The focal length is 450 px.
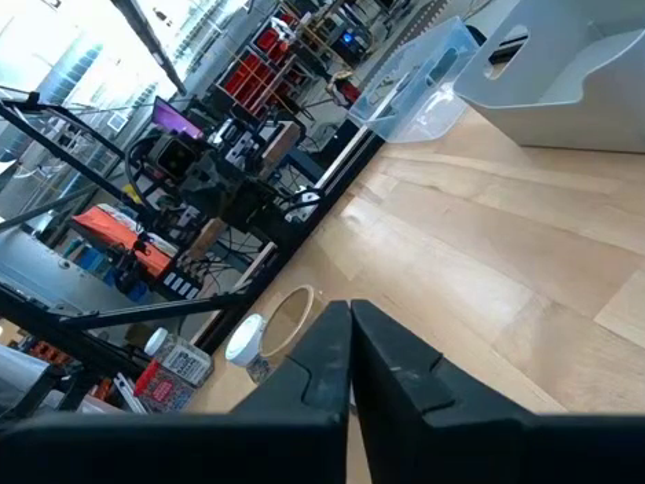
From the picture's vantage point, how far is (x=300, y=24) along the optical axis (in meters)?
4.99

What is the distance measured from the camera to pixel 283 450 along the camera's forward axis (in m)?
0.04

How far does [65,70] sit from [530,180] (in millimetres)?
5183

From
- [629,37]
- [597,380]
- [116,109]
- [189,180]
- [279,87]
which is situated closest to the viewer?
[597,380]

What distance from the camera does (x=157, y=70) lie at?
4.66 meters

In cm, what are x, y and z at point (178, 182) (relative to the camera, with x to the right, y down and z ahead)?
(-19.5, -8.1, 60.1)

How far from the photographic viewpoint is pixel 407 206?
539mm

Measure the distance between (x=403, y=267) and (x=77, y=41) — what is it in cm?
514.9

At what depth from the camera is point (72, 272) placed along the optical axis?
498.1 centimetres

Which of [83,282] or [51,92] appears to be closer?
[51,92]

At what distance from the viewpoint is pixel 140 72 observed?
4.63 m

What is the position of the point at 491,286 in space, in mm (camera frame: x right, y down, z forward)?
(128, 34, 341)

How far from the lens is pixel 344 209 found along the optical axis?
0.71 metres

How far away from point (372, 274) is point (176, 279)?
1790 millimetres

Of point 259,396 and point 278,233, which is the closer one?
point 259,396

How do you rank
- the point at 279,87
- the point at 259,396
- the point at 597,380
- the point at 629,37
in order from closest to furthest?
the point at 259,396 < the point at 597,380 < the point at 629,37 < the point at 279,87

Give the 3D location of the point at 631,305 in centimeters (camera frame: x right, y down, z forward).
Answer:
(16.8, 3.5, 24.5)

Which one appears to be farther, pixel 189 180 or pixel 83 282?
pixel 83 282

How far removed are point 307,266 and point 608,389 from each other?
1.602 ft

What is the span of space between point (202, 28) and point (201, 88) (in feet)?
2.02

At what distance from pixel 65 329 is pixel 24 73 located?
453.7 centimetres

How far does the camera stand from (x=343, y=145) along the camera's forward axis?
97.41 inches

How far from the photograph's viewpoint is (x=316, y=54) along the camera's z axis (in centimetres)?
512.9
